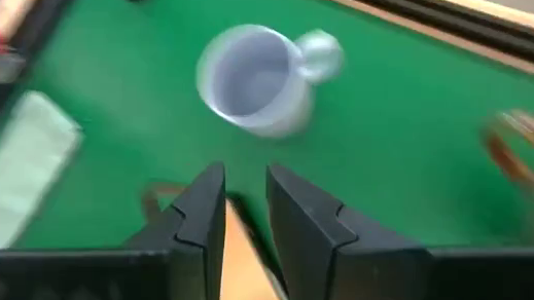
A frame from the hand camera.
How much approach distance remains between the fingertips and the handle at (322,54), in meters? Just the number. 0.287
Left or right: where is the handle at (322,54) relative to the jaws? right
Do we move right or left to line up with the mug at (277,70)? right
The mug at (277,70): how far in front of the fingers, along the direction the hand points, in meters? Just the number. 0.269
